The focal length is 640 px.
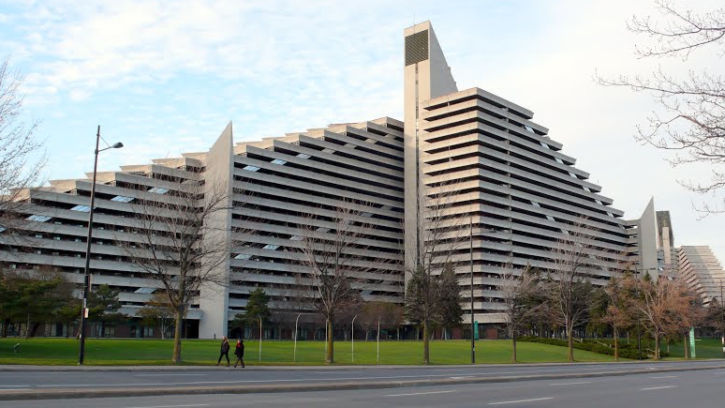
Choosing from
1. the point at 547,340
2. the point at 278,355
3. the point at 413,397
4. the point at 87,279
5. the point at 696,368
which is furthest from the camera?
the point at 547,340

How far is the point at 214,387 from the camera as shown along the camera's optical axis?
16220 mm

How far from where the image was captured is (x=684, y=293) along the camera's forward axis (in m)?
77.5

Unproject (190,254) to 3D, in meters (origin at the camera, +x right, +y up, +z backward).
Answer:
(-9.87, -2.92, -37.53)

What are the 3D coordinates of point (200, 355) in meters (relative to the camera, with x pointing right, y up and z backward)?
(-11.05, -10.36, -44.71)

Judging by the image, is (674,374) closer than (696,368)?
Yes

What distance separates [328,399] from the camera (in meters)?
15.4

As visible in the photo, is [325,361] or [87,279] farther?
[325,361]

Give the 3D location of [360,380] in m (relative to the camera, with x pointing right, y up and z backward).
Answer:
(-0.06, -6.21, -22.66)

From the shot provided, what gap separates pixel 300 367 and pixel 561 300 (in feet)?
97.9

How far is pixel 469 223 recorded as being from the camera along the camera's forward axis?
4851 cm

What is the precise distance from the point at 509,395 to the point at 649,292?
201ft

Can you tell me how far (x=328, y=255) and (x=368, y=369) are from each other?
10421mm

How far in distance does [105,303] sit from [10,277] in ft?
62.0

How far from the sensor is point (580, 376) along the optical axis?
28.0 metres

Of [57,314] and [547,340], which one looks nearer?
[57,314]

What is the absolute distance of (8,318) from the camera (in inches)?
2167

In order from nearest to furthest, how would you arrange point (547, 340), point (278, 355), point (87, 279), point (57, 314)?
point (87, 279) → point (278, 355) → point (57, 314) → point (547, 340)

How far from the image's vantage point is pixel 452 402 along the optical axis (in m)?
15.2

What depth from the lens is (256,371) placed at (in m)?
27.9

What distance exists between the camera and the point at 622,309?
69.1 meters

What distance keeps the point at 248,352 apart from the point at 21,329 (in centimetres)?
4628

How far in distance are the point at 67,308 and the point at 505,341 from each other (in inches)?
1854
